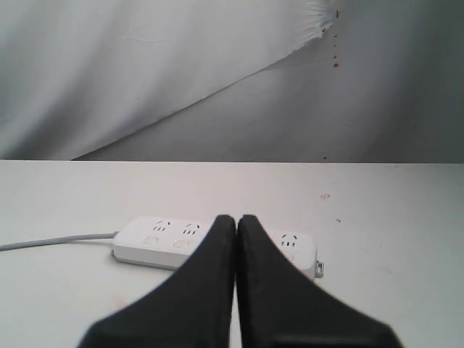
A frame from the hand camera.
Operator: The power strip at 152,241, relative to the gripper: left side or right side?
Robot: Left, as far as I can tell.
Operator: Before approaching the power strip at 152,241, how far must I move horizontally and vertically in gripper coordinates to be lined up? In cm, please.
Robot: The gripper should go 9.5 centimetres to the left and 17.3 centimetres down.
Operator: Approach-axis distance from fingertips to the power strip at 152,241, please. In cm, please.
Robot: 27.6 centimetres ahead.
